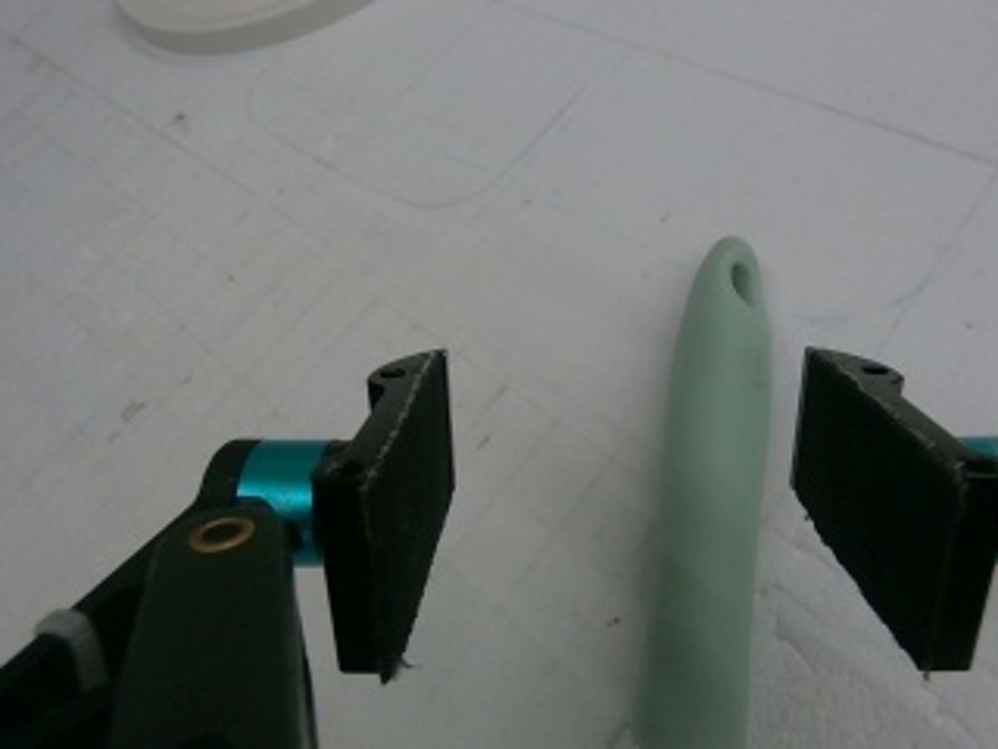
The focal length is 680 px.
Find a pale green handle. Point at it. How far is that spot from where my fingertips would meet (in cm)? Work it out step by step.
Where the fingertips would meet: pixel (608, 413), depth ≈ 11.2 cm
Pale green handle: pixel (718, 419), depth ≈ 15.8 cm
Ahead = object depth − fingertip depth = 15.8 − 11.2 = 4.6 cm
Right of the fingertips ≈ 2.9 cm
Down from the fingertips ≈ 0.4 cm
Distance = √(ahead² + right² + down²) = √(4.6² + 2.9² + 0.4²) = 5.5 cm
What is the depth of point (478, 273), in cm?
21.6
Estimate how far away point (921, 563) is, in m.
0.07
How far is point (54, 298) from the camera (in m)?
0.26
